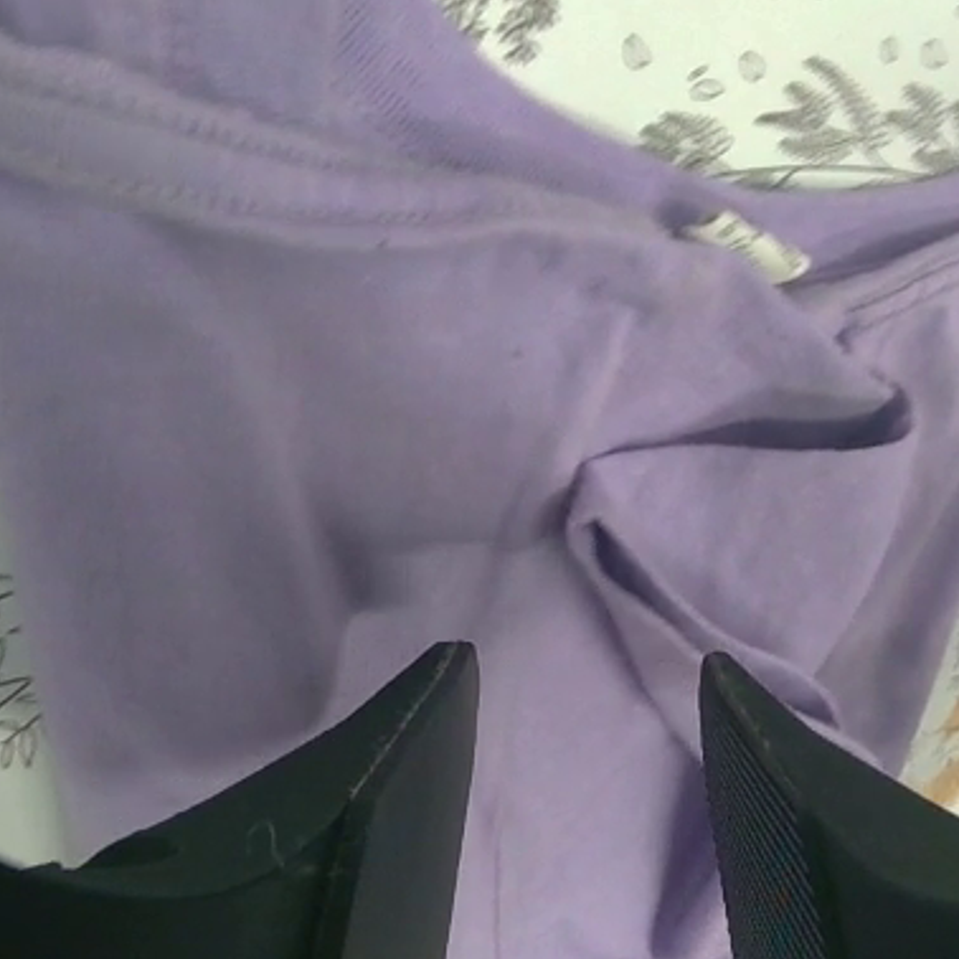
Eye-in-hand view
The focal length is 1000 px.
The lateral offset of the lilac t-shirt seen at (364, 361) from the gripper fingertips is 0.029m left.
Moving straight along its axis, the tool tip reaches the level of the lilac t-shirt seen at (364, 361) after 0.023m.
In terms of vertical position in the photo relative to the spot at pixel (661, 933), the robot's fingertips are further up.
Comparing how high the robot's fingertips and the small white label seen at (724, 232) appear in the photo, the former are lower.
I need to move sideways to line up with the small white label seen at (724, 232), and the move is 0.023m right.
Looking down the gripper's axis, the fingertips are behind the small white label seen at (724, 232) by 0.058m.
